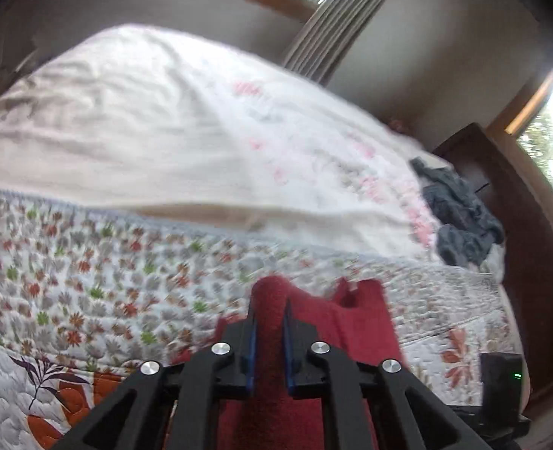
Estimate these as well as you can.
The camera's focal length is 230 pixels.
distance between the spot at [125, 402] and the spot at [354, 188] (centimeters): 51.4
camera range to the spot at [280, 425] (centimeters): 7.2
the spot at [222, 75] to the spot at [423, 128] straight line (centimeters): 163.4
estimated depth of the spot at [423, 128] (centimeters): 145.6
